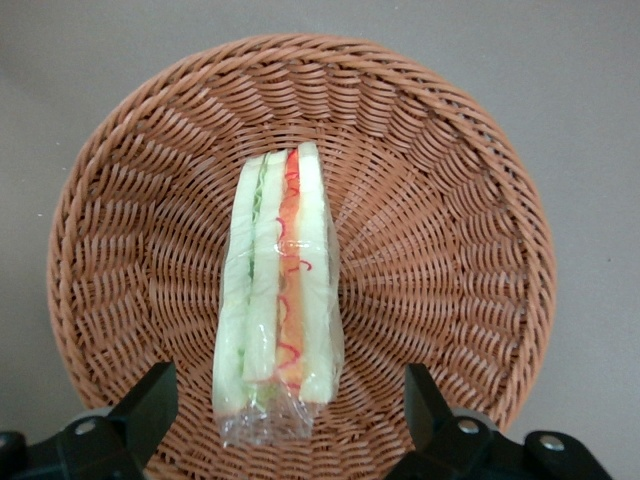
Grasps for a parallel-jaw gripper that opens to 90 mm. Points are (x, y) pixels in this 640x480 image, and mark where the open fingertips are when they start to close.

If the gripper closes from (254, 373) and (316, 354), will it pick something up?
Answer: No

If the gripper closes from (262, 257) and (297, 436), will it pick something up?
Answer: No

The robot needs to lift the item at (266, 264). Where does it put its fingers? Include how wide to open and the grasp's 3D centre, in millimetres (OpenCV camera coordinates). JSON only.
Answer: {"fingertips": [[203, 336], [351, 300]], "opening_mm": 71, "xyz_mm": [-21, 34, 179]}

